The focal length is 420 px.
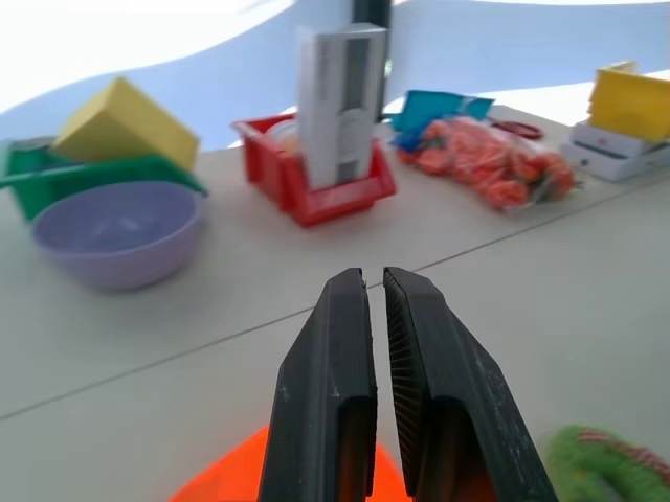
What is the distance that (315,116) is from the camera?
0.395 metres

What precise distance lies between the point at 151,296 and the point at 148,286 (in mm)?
16

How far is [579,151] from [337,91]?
41.3 cm

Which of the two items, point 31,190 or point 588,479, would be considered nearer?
point 588,479

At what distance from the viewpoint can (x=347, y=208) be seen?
455mm

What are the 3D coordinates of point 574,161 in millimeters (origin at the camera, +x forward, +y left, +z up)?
(607, -355, 135)

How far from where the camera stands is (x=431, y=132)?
57.5cm

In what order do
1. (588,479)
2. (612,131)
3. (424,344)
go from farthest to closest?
(612,131) → (588,479) → (424,344)

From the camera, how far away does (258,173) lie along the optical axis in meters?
0.501

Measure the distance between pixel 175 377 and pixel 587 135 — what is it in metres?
0.643

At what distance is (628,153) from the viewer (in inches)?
22.65

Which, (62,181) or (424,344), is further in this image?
(62,181)

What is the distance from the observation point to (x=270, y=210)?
0.488 metres

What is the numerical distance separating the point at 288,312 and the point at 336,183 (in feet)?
0.561

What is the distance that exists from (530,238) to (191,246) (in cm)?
34.9

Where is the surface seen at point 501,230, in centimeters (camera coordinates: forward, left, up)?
(45.7, -18.6, 2.4)

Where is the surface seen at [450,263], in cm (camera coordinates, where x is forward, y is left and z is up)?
(40.4, -11.3, -1.0)

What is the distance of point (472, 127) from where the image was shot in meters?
0.565

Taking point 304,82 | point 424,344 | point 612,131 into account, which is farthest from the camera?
point 612,131

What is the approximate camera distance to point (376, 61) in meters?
0.393

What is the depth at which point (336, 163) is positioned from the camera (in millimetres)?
436
